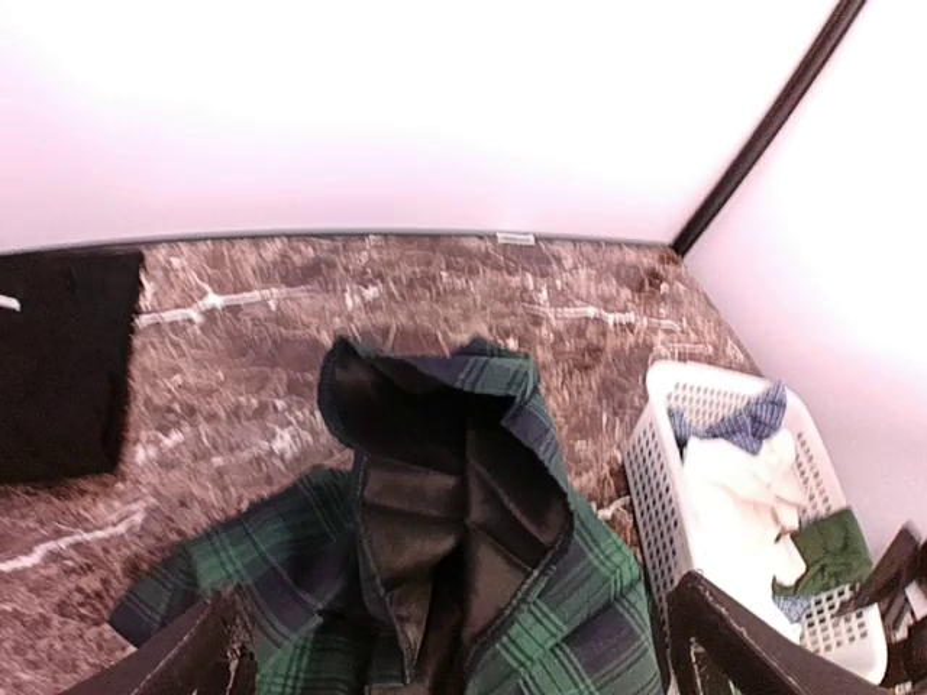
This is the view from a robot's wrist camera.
<question>If the image gets a direction arrow showing which way the tartan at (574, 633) must move to reach the gripper, does it point left or right?</question>
<answer>Left</answer>
<question>Sweeping sideways from the photo's centre, which direction gets you to the edge without ever passing the cloth at (68, 303), right or left?</question>
<answer>Right</answer>
